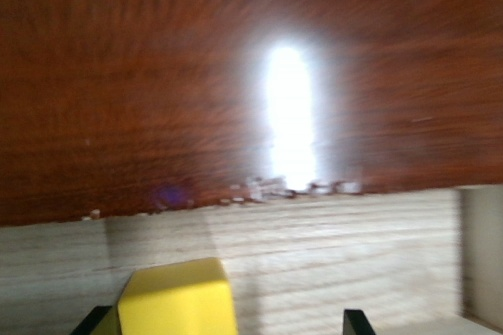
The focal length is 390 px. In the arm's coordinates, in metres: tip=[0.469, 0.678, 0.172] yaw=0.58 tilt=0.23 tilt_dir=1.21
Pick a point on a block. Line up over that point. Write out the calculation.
Block: pixel (181, 332)
Where the gripper would land: (229, 309)
Error right in the image ≈ -0.022 m
Error up in the image ≈ -0.010 m
Image right, in the arm's axes = (cos(yaw), sin(yaw)) = (cos(0.58), sin(0.58)) = (0.836, 0.548)
Image up, in the arm's axes = (-sin(yaw), cos(yaw)) = (-0.548, 0.836)
Move = error right · image right + error up · image up = -0.022 · (0.836, 0.548) + (-0.010) · (-0.548, 0.836) = (-0.013, -0.020) m
Target = tip + move = (0.469, 0.678) + (-0.013, -0.020) = (0.456, 0.658) m
Length of the move = √((-0.013)² + (-0.020)²) = 0.024 m
Lined up before moving (within 0.02 m)? 0.024 ≥ 0.02, so no
